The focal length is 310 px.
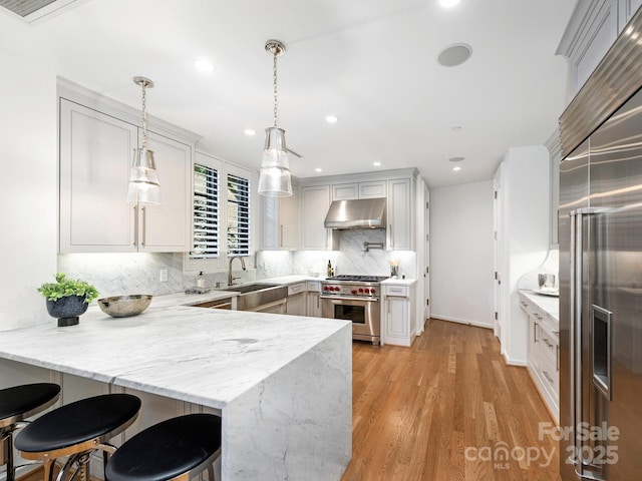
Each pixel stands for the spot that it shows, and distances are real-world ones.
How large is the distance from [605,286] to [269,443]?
139 centimetres

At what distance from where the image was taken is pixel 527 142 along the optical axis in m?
3.48

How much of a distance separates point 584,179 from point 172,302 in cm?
305

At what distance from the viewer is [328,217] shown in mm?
5047

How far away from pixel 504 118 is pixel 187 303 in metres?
3.35

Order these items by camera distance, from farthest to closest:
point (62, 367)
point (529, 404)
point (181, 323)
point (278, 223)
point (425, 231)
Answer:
point (425, 231) > point (278, 223) > point (529, 404) > point (181, 323) > point (62, 367)

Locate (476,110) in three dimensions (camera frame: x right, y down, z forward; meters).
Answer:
(1.34, -1.12, 2.67)

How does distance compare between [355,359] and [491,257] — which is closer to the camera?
[355,359]

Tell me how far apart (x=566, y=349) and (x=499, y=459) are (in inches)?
42.6

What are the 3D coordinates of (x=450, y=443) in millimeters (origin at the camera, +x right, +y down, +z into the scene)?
(947, 1481, 2260)

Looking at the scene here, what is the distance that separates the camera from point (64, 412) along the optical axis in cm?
134

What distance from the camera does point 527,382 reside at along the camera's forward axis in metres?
3.24

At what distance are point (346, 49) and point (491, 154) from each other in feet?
9.62

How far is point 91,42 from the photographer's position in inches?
71.1

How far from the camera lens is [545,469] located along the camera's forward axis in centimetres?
199

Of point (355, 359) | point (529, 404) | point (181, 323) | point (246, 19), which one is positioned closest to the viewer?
point (246, 19)

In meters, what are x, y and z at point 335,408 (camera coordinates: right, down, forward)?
(0.08, 0.96, 1.77)

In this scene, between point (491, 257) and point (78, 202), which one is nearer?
point (78, 202)

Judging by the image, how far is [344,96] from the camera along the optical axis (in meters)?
2.44

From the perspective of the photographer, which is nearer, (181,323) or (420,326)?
(181,323)

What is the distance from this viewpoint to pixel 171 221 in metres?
2.99

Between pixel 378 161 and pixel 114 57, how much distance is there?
3.23 metres

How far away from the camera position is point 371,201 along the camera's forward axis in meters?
4.92
